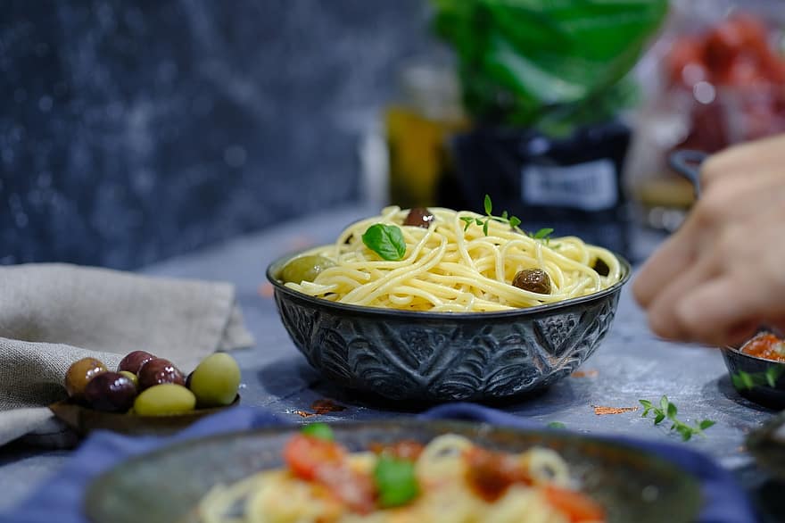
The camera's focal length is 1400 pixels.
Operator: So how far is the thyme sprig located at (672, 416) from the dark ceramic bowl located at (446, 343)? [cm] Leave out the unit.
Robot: 10.2
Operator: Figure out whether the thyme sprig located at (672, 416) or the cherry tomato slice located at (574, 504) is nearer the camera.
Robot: cherry tomato slice
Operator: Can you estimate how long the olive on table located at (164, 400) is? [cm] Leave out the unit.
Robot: 2.5
